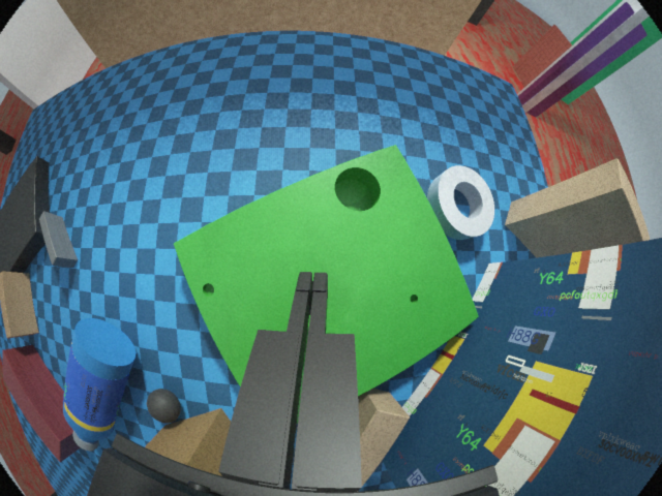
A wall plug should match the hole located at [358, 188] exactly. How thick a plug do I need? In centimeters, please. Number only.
3.1

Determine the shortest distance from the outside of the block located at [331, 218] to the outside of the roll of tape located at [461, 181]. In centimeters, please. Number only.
1.3

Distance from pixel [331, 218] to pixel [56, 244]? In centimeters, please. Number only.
25.6

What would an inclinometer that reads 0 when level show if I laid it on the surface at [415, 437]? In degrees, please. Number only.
90

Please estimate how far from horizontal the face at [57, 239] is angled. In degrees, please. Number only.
89

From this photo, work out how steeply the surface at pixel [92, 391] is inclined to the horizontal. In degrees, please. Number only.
35

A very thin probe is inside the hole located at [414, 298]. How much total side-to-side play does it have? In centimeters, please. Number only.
0.6

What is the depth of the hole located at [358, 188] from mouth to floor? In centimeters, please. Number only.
2.1

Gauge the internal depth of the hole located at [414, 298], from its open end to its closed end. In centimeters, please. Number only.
0.5

